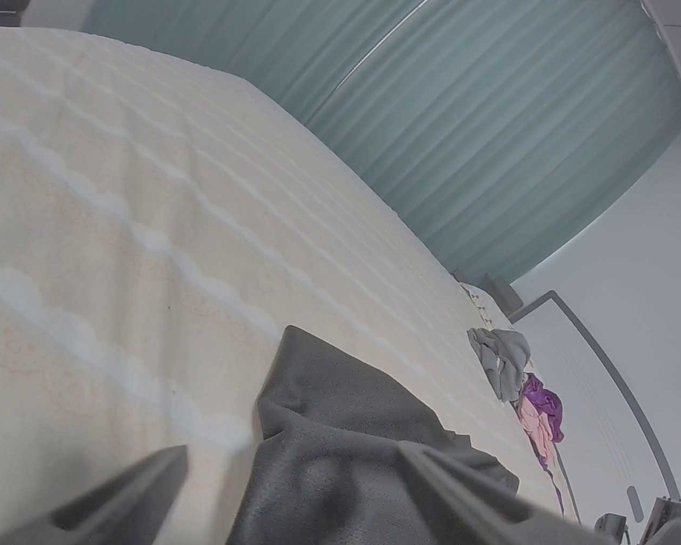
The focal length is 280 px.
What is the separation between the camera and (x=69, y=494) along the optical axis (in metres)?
0.04

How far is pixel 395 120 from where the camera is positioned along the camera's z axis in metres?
1.42

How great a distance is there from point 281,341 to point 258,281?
50mm

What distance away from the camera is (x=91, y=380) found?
70 millimetres

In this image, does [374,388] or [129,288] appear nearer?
[129,288]

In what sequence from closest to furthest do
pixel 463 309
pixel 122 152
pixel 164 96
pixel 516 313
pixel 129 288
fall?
pixel 129 288, pixel 122 152, pixel 164 96, pixel 463 309, pixel 516 313

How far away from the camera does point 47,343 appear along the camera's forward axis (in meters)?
0.06

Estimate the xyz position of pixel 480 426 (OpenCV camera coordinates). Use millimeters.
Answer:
(220, 220, 364)

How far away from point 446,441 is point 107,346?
9.71 inches

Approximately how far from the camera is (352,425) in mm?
149

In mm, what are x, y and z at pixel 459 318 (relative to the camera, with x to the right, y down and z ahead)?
(345, 125, 777)

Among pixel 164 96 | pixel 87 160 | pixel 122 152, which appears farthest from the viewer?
pixel 164 96

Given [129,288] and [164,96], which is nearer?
[129,288]

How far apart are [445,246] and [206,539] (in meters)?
1.88

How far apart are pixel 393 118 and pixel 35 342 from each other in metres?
1.65

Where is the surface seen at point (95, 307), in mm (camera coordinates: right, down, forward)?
(-100, 12, 87)

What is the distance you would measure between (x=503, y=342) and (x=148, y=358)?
0.78 m

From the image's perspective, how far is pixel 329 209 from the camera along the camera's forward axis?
0.45 meters

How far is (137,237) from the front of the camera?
0.13m

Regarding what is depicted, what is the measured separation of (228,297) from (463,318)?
823 millimetres

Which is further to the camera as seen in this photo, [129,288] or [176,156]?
[176,156]

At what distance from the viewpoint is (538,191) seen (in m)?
1.58

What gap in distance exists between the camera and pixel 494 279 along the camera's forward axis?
190.5 centimetres
